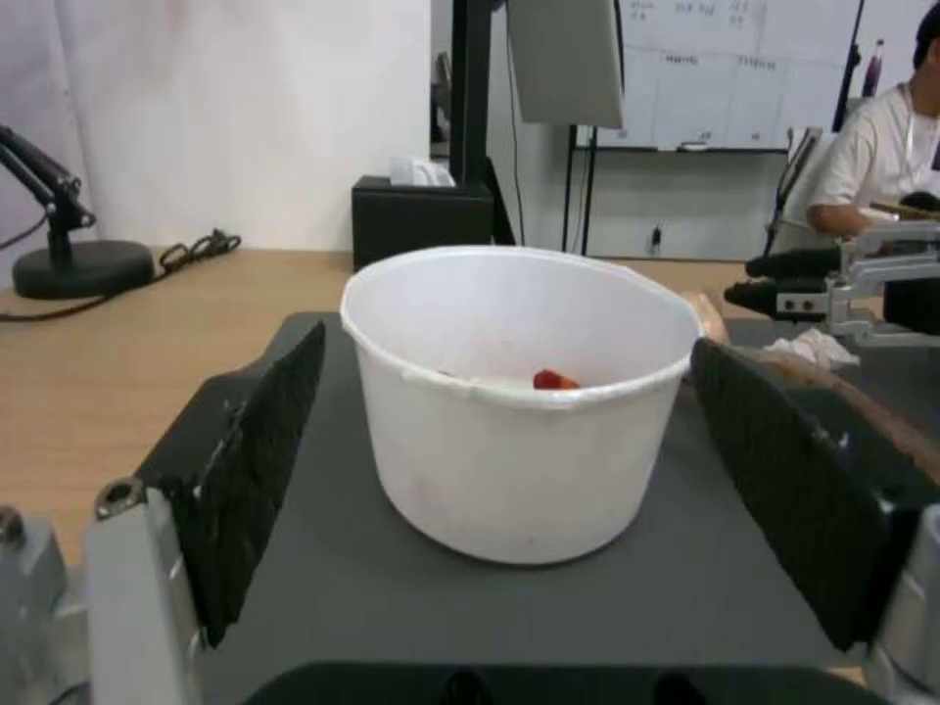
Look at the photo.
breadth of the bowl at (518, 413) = 17.7 cm.
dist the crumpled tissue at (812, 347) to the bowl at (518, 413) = 38.7 cm.
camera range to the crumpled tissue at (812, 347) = 45.8 cm.
